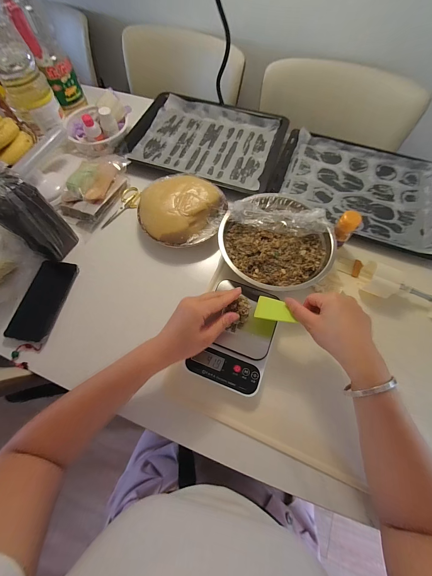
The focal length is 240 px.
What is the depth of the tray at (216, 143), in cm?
63.9
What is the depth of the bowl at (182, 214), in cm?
52.1
